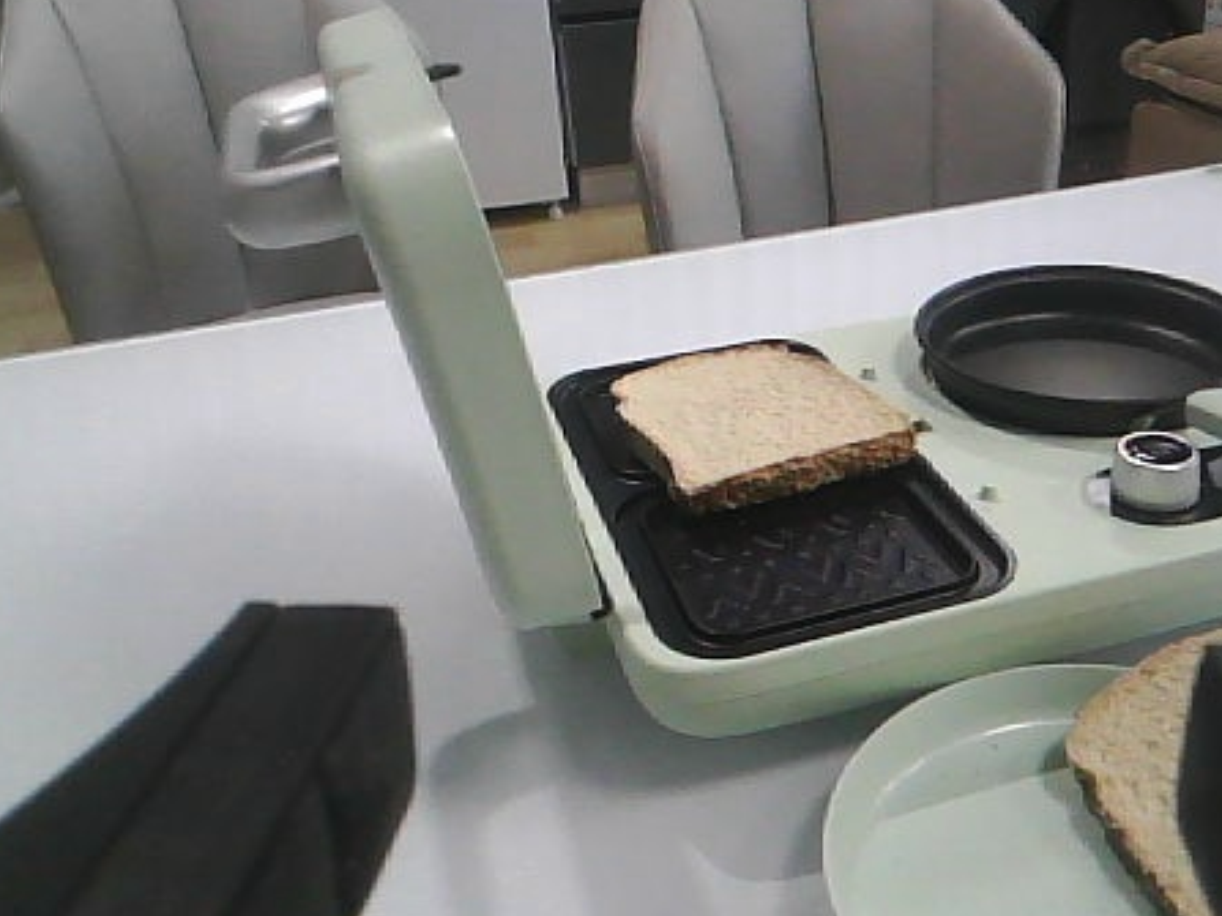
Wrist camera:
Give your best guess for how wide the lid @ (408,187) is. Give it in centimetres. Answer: 3.1 cm
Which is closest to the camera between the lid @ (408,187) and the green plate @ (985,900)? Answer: The lid
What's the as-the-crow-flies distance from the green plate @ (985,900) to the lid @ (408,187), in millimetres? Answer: 274 mm
